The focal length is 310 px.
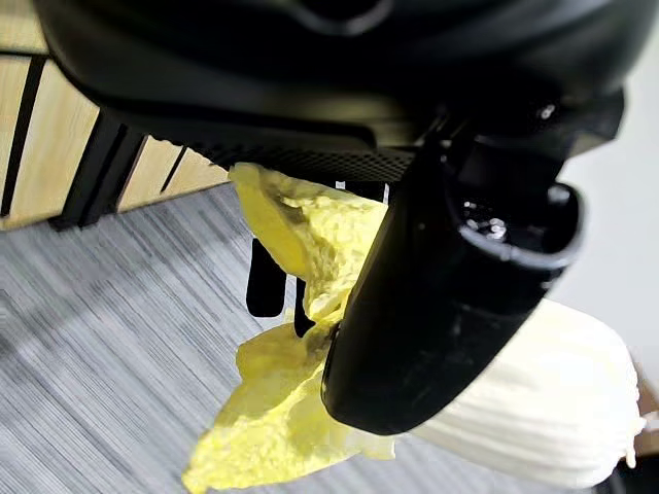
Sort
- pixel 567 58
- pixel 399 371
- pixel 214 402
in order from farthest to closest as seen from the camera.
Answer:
pixel 214 402, pixel 399 371, pixel 567 58

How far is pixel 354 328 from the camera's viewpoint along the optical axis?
78mm

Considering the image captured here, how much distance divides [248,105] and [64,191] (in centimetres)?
79.2

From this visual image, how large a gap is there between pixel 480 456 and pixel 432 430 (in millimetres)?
20

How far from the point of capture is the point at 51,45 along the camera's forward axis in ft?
0.20

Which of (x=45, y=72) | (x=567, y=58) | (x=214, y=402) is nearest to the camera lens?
(x=567, y=58)

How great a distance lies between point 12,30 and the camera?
0.33 metres

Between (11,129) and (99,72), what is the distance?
583 mm

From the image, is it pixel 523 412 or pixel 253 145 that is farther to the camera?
pixel 523 412

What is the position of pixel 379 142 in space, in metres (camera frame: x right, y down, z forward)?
(0.008, -0.027, 0.073)

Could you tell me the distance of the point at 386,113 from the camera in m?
0.06

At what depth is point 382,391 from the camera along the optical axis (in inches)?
3.21

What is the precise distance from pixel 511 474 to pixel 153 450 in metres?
0.78

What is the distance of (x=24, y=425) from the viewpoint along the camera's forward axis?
0.54m

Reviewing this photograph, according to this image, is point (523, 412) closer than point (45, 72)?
Yes

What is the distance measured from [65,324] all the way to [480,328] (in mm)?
865

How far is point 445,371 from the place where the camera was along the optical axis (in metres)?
0.07

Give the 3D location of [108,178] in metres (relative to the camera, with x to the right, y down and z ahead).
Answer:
(-0.501, -0.170, 0.668)

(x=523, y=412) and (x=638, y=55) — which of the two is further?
(x=523, y=412)

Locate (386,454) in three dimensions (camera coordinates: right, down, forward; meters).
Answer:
(0.018, 0.083, 0.134)

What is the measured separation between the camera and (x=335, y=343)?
0.09 metres

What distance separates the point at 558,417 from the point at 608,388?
0.02m

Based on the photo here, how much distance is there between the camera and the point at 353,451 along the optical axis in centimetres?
13.6
